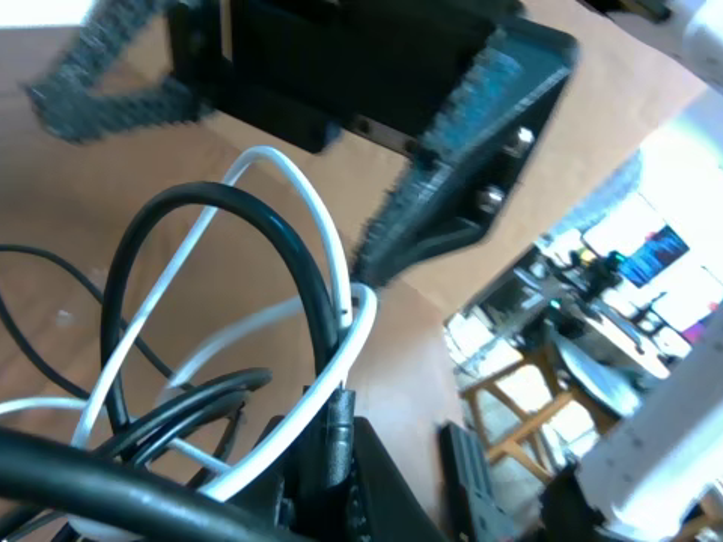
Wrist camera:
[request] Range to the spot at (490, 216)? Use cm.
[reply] 15.4
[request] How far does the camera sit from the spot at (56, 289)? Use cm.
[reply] 37.2
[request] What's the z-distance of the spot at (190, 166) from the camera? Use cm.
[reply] 68.2
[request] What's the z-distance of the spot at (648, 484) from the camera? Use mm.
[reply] 369
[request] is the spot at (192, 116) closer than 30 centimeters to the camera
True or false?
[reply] True.
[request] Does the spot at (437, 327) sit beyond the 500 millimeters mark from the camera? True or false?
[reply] True.
